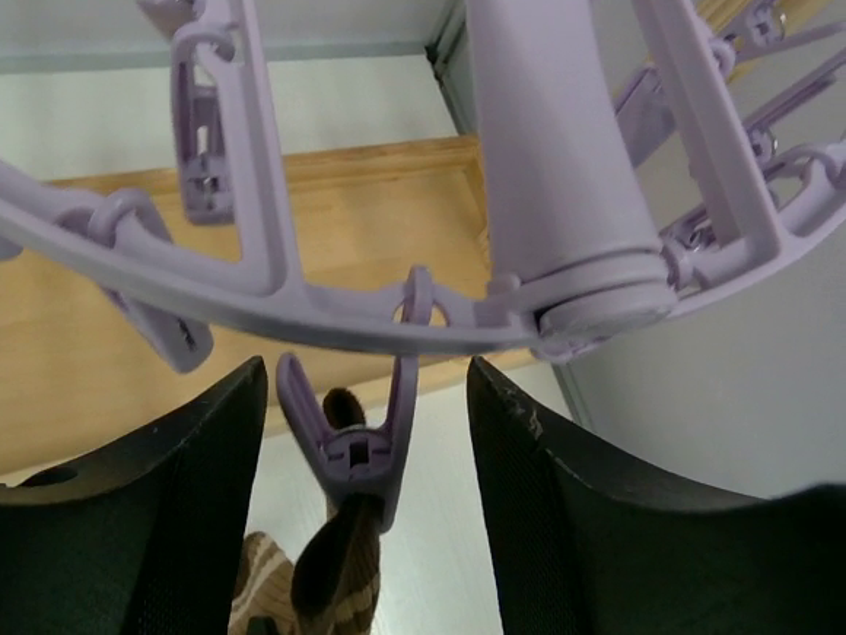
From the wrist camera view, how far is the clip seen at (352,460) from the fingertips? 0.035 m.
